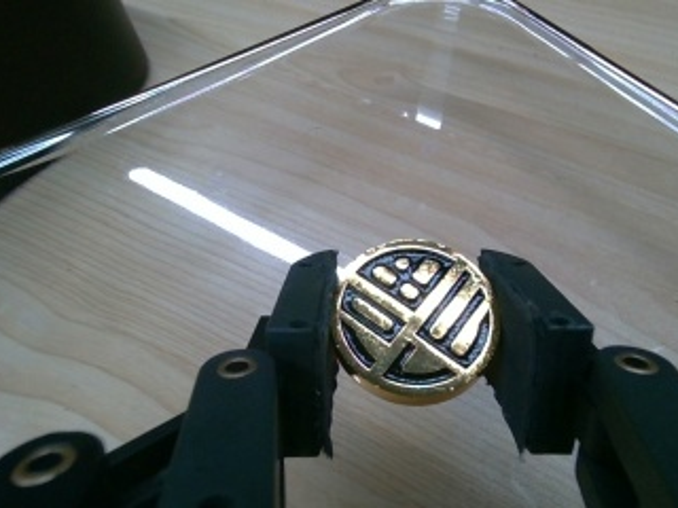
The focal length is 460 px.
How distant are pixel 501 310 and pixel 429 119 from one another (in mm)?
141

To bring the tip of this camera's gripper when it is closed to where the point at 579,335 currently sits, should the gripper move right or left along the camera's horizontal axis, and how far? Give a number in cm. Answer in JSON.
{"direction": "right", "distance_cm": 2.0}

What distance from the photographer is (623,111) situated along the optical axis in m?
0.199

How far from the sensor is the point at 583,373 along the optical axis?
6.9 centimetres

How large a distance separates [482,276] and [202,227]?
0.125 metres

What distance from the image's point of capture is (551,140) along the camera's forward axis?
193mm

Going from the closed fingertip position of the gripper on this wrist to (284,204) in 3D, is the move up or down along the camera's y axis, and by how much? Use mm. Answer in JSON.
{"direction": "up", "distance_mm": 26}

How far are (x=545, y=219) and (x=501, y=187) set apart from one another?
0.071 ft

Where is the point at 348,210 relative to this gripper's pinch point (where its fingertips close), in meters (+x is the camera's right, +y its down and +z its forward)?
(-0.012, -0.023, 0.069)

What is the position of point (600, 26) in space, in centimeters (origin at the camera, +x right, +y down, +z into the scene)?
(13.9, -12.1, 23.5)

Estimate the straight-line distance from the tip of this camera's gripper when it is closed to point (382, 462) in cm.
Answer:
5.6

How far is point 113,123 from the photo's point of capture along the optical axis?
0.221m

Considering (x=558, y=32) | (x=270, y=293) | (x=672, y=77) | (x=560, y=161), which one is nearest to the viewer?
(x=270, y=293)

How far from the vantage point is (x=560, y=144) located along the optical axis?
0.626 feet

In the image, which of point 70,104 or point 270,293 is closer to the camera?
point 270,293

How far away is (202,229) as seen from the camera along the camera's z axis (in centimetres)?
18.1

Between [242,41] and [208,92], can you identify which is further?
[242,41]

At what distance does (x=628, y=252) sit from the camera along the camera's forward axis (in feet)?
0.524

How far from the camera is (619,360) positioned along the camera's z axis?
6.5 centimetres

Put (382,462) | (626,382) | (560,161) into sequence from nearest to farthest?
(626,382) → (382,462) → (560,161)

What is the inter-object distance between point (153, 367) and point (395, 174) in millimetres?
114

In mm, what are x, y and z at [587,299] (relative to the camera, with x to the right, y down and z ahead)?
(85, 16, 152)

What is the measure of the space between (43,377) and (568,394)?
156 mm

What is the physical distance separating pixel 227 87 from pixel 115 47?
0.050 meters

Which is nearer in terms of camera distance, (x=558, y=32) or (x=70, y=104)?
(x=70, y=104)

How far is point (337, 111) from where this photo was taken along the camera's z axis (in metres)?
0.213

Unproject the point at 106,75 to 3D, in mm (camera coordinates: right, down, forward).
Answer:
(-104, -81, 213)
